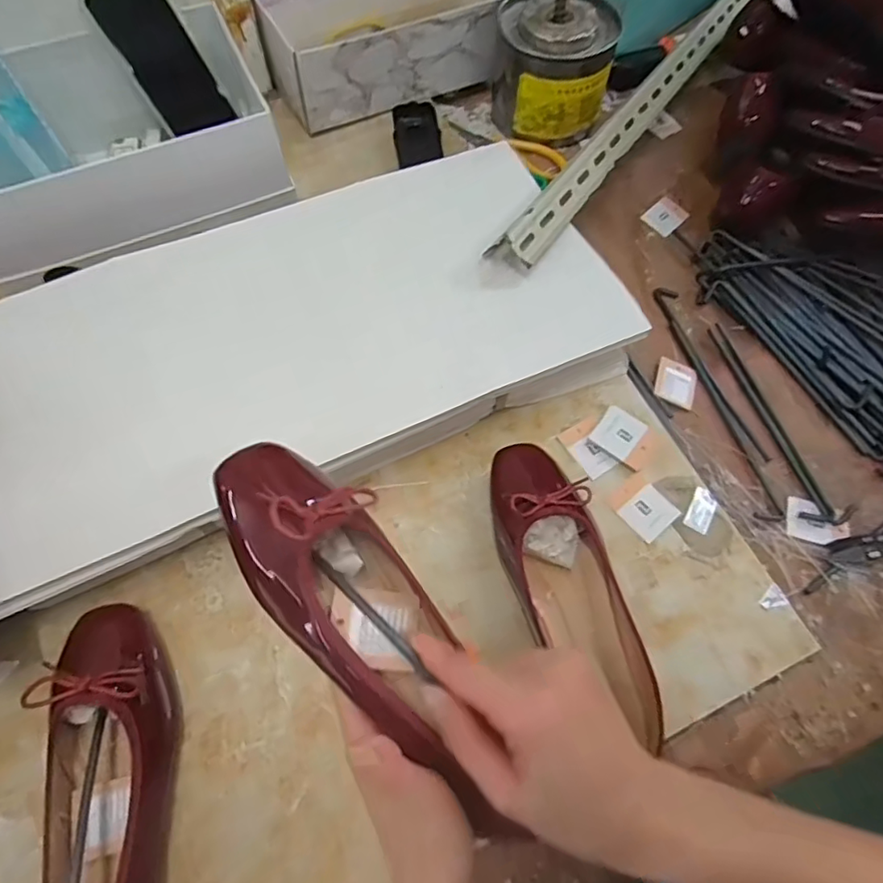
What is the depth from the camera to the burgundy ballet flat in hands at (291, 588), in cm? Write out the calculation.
Opposite edges: (258, 442), (484, 836)
Real span parallel to the image plane ≈ 24.8 cm
Apparent span = √((484 − 258)² + (836 − 442)²) = 454 px
Focal length ≈ 560 px
Depth = focal length × real span / apparent span = 560 × 24.8 / 454 = 30.6 cm
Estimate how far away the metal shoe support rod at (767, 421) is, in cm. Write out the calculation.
Opposite edges: (711, 326), (833, 523)
Real span parallel to the image plane ≈ 21.8 cm
Apparent span = √((833 − 711)² + (523 − 326)²) = 232 px
Depth = focal length × real span / apparent span = 560 × 21.8 / 232 = 52.6 cm
